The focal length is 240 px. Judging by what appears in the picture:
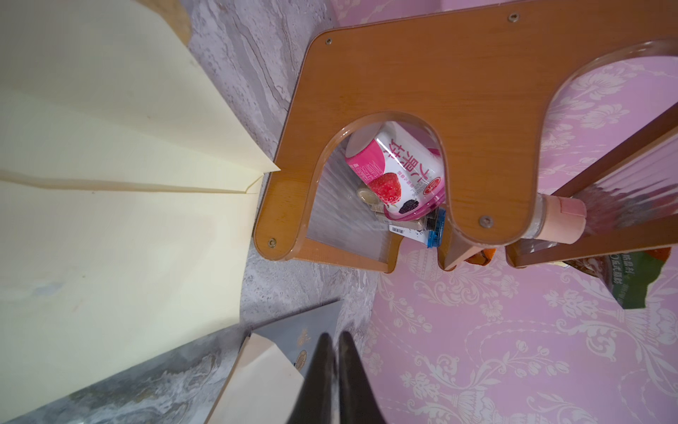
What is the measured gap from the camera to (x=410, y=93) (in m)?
0.165

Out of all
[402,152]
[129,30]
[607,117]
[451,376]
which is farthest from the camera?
[451,376]

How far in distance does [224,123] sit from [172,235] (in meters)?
0.068

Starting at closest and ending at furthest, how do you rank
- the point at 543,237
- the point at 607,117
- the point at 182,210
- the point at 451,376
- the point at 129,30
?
the point at 129,30, the point at 182,210, the point at 543,237, the point at 607,117, the point at 451,376

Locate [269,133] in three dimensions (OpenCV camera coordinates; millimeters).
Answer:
(-53, -56, 189)

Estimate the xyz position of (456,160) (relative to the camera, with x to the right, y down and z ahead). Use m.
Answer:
(0.073, -0.027, 0.143)

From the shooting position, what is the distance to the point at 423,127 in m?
0.161

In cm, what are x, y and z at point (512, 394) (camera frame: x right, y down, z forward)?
(40.0, 39.7, 53.9)

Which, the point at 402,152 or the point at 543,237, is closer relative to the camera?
the point at 402,152

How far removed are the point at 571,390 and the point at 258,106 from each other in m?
0.782

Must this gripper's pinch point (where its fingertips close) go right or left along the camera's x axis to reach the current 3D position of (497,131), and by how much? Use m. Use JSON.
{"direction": "right", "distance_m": 0.094}

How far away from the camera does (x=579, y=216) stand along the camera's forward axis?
248mm

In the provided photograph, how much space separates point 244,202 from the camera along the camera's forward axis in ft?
0.574

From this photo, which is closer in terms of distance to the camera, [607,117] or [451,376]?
[607,117]

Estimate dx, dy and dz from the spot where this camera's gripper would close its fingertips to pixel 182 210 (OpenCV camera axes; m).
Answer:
(-0.087, -0.050, 0.039)

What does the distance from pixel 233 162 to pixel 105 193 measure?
0.067m

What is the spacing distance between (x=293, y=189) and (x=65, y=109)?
4.69 inches

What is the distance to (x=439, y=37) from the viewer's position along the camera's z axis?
0.167m

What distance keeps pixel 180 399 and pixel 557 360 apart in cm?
72.5

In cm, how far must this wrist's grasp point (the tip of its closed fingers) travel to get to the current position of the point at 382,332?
64.8

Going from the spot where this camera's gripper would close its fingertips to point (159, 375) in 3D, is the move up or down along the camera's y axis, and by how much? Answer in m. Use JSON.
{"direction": "down", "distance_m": 0.040}

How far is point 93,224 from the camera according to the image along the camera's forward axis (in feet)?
0.332

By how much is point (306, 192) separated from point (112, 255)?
0.112 m

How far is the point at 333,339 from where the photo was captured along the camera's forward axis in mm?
382

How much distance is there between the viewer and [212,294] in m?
0.162

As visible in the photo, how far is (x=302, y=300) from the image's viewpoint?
0.280m

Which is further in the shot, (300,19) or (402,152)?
(402,152)
